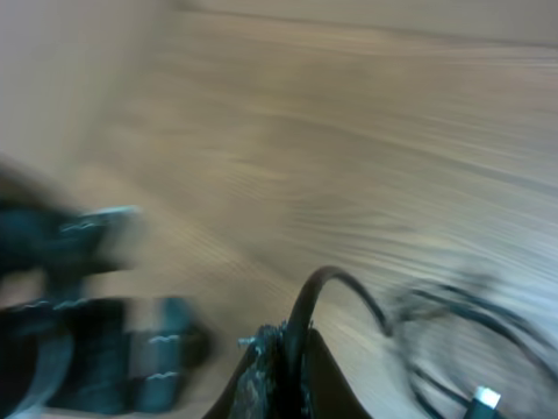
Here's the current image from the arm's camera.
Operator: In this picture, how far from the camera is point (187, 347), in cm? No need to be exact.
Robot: approx. 24 cm
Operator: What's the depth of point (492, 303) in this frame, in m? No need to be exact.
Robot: approx. 0.35 m
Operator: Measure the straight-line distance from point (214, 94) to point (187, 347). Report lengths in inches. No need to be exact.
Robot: approx. 20 in
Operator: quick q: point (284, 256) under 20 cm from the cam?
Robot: no
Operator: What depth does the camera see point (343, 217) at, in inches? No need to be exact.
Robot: approx. 18 in
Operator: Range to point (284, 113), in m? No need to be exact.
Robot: approx. 0.57 m
